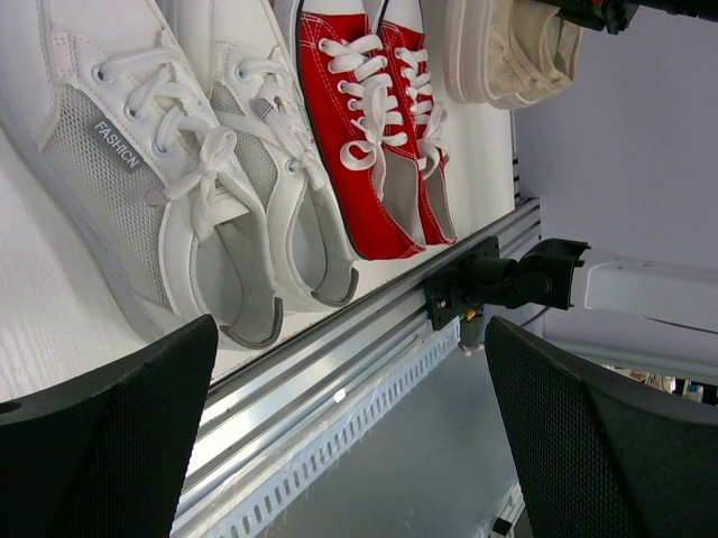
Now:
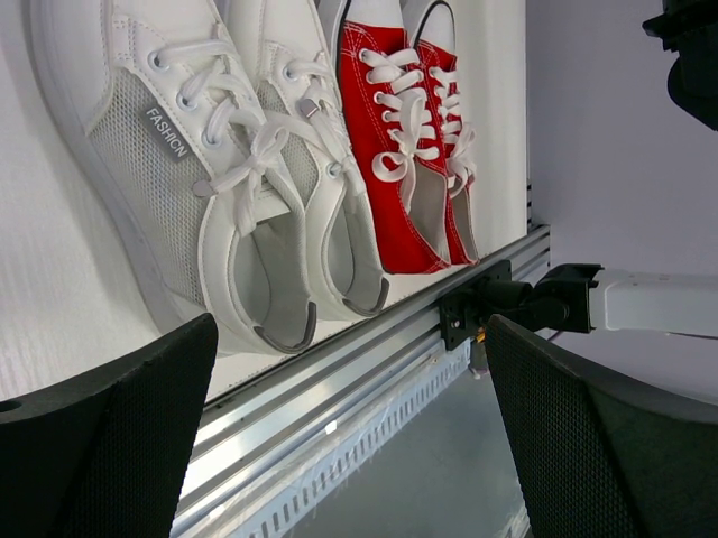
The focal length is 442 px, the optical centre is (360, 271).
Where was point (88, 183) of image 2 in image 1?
[50, 196]
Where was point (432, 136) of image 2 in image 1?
[399, 121]
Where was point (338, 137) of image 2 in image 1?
[295, 133]
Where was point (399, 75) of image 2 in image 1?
[362, 62]
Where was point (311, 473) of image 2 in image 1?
[300, 457]
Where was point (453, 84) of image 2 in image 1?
[422, 63]
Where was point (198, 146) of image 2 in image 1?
[149, 155]
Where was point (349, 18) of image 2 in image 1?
[306, 8]
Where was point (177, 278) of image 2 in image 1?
[143, 284]
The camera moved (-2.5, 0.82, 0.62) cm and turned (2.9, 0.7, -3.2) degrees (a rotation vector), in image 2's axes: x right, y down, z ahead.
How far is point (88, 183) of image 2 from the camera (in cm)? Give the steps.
In image 1: (50, 196)
Lens distortion: small
Without the rotation = (50, 196) rotated by (-2.9, -0.7, 3.2) degrees = (49, 201)
Shift in x = 49 - 88 = -39 px
Pixels from centre = 49 - 360 = -311 px
Depth = (focal length * move right - pixels from centre * move ahead) / shift = (442 * (-2.5) - (-311) * 0.62) / (-39) = (-1105 - (-192.82)) / (-39) = -912.18 / (-39) = 23.4 cm
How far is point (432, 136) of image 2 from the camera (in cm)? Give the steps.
In image 1: (399, 121)
Lens distortion: small
Without the rotation = (399, 121) rotated by (-2.9, -0.7, 3.2) degrees = (401, 148)
Shift in x = 401 - 432 = -31 px
Pixels from centre = 401 - 360 = 41 px
Depth = (focal length * move right - pixels from centre * move ahead) / shift = (442 * (-2.5) - 41 * 0.62) / (-31) = (-1105 - 25.42) / (-31) = -1130.42 / (-31) = 36.5 cm
